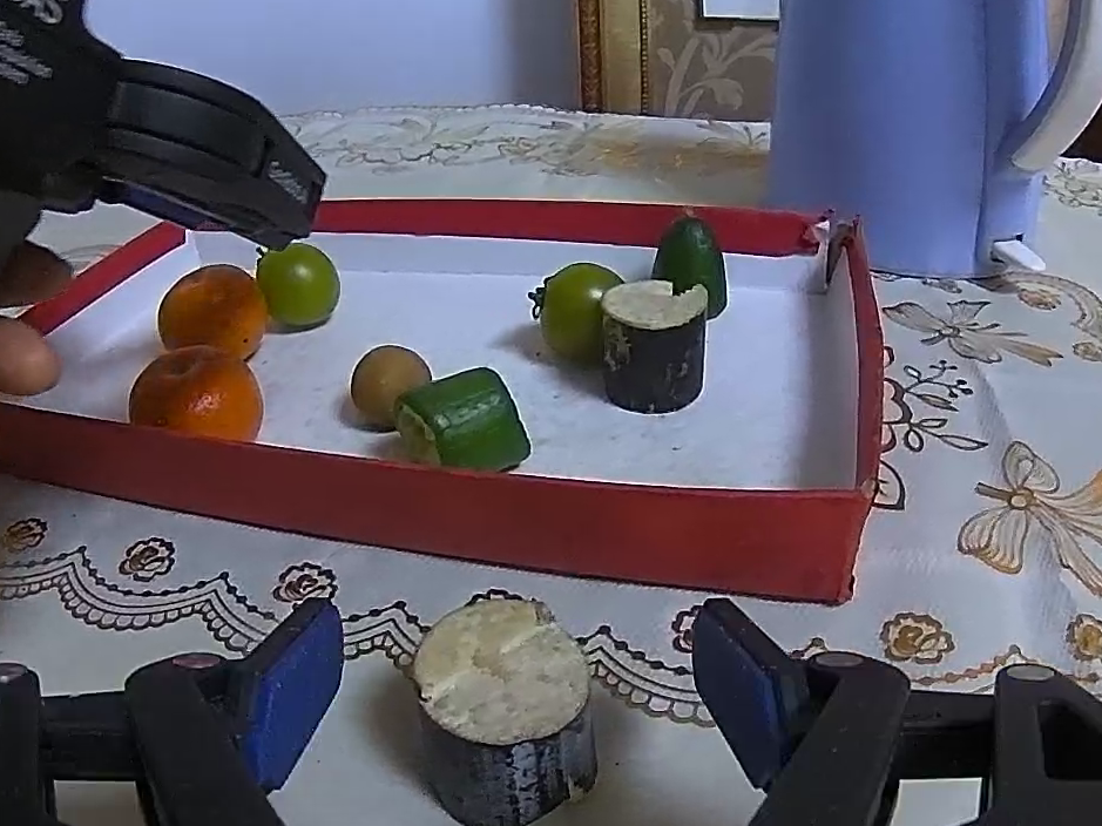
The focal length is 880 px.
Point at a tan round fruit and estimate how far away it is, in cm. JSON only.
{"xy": [374, 394], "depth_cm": 28.1}
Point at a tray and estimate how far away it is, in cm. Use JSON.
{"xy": [792, 337], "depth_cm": 32.2}
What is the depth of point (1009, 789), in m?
0.062
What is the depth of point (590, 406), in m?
0.294
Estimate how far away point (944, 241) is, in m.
0.368
